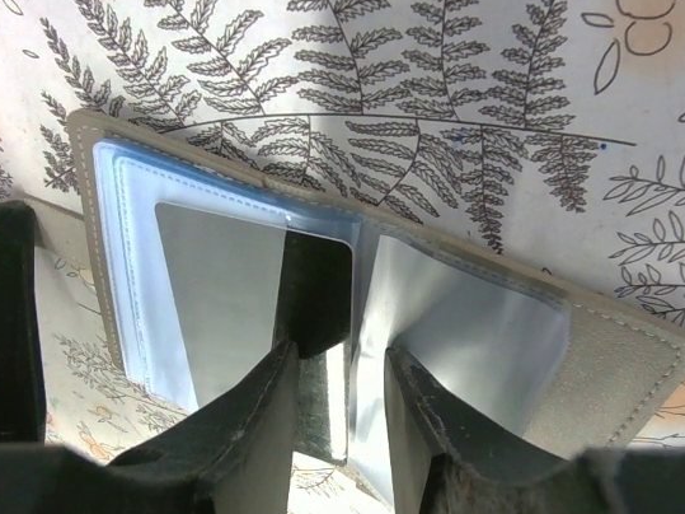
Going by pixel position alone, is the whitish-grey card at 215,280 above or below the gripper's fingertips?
Above
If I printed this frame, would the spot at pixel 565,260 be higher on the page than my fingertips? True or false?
True
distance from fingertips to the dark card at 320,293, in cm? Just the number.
1.8
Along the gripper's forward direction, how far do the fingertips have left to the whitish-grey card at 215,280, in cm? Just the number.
1.9
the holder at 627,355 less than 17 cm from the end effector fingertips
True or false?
True
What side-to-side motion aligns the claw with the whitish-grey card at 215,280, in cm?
3.6 to the left
